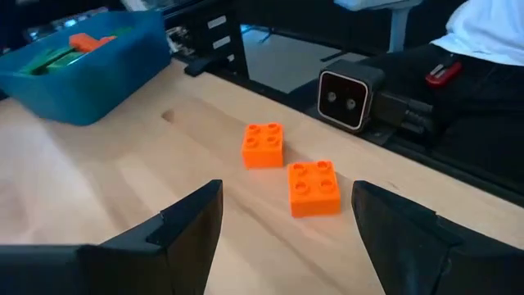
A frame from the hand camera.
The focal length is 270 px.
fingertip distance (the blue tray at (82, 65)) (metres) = 0.27
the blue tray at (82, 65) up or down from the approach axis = up
